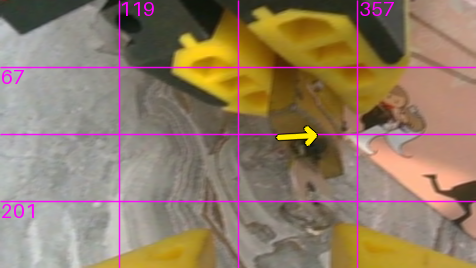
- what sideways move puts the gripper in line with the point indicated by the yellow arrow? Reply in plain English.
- Approximately 0.4 inches right.
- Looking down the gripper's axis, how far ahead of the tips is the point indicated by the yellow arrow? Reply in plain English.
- 0.9 inches more.
